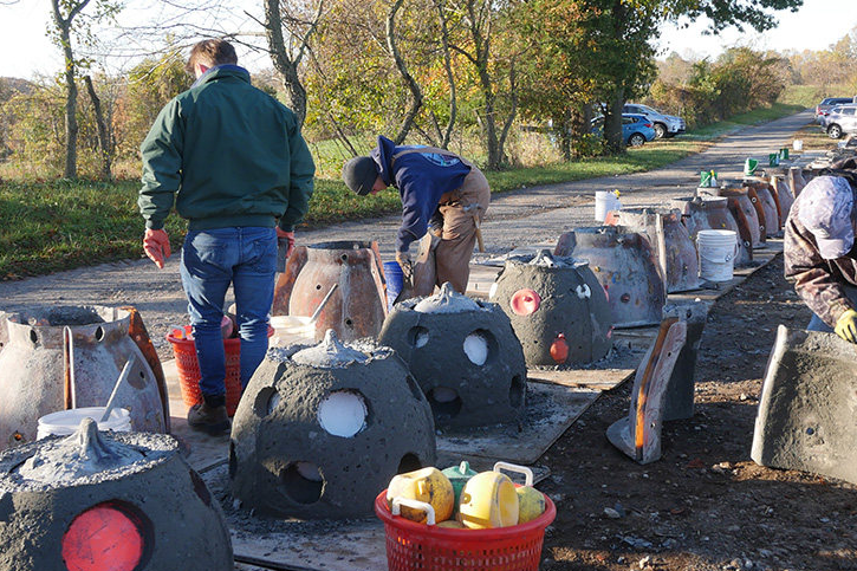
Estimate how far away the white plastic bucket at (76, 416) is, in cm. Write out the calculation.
Edge pixels: (37, 426), (130, 417)
Physical size ≈ 36.7 cm
Apparent size = √((130 − 37)² + (426 − 417)²) = 93 px
Focal length ≈ 960 px
Depth = focal length × physical size / apparent size = 960 × 36.7 / 93 = 378.8 cm
